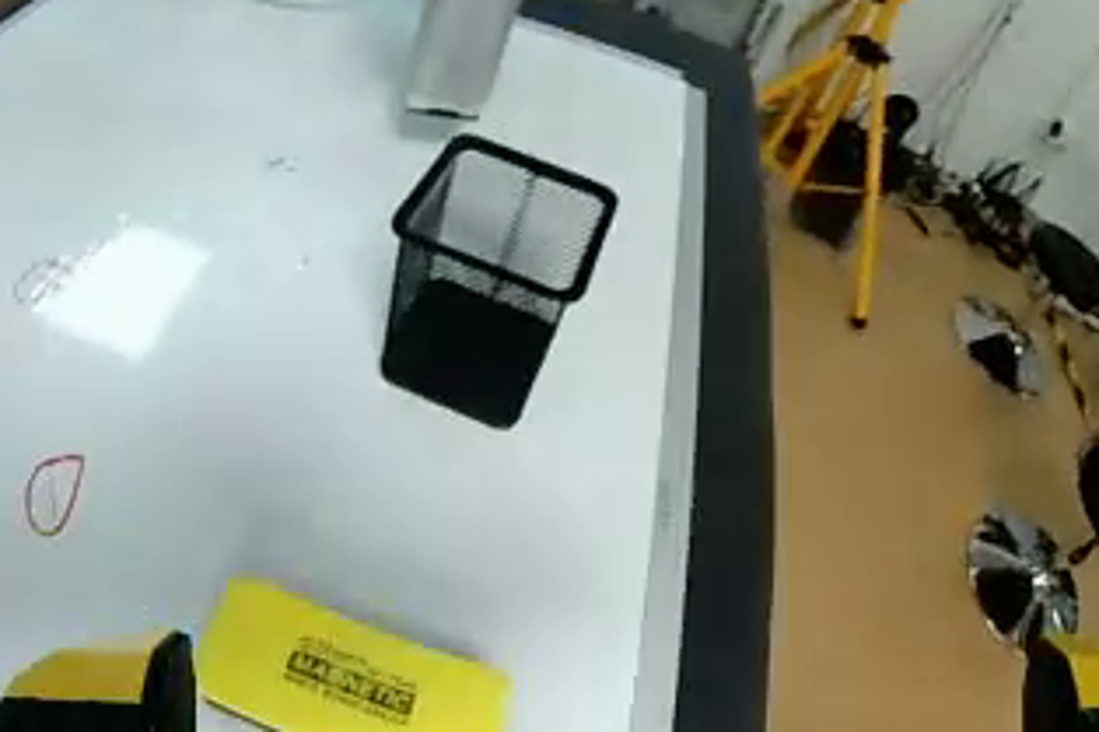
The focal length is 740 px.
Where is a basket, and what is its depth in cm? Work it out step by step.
Pixel: (502, 232)
Opposite edges: (425, 398), (532, 158)
Apparent span = √((532 − 425)² + (398 − 158)²) = 263 px
True span ≈ 12.0 cm
Distance from the camera = focal length × true span / apparent span = 740 × 12.0 / 263 = 33.8 cm
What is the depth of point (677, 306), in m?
0.44
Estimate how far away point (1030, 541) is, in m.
1.48
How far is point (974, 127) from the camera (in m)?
2.44
